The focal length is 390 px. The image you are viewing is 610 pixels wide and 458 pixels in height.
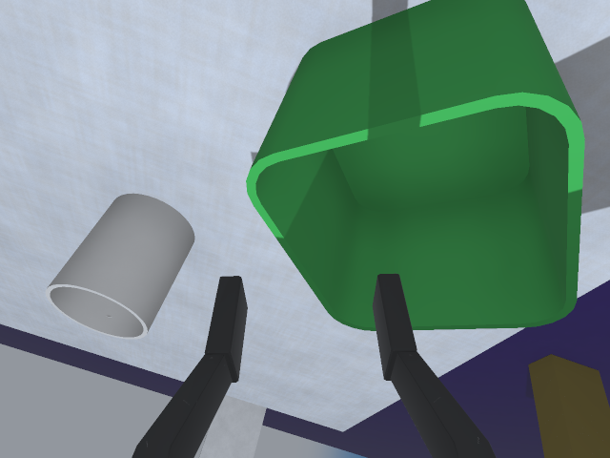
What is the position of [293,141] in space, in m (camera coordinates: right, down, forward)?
(-0.004, -0.029, 0.129)

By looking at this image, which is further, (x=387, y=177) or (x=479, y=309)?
(x=387, y=177)

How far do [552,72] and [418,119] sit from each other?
0.130 ft

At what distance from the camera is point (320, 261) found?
19.0cm

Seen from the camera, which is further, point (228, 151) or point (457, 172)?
point (228, 151)

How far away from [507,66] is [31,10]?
234 mm

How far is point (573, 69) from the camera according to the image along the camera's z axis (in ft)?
0.564

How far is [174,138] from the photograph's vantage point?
0.251 metres

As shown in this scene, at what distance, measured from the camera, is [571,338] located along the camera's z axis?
6.121ft

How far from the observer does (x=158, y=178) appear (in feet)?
0.926

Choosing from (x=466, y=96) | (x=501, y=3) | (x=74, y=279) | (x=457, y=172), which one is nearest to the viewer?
(x=466, y=96)

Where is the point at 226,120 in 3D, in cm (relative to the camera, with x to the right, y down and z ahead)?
(-4.7, -6.5, 23.2)

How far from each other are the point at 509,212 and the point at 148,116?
0.220m

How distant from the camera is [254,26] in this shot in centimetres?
18.7

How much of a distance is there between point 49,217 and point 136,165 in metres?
0.138

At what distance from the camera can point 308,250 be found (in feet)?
0.589

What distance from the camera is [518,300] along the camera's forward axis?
7.01 inches
